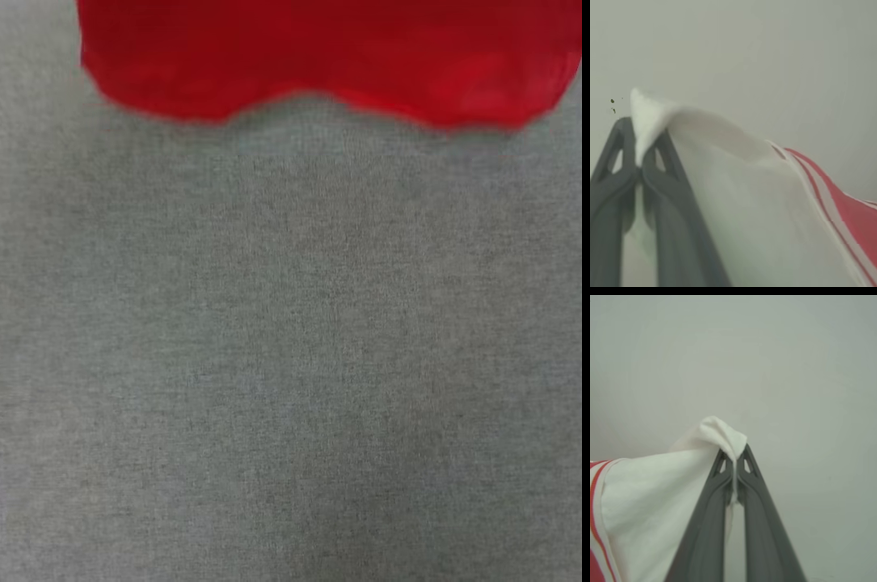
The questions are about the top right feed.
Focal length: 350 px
Q: So how far away from us is pixel (705,71) in this picture?
A: 48 cm.
Q: From where the camera sits, does pixel (727,17) lie nearer than pixel (825,122)?
A: Yes.
Q: Measure the straight-line distance from pixel (705,71) to pixel (641,22).
A: 11 cm.
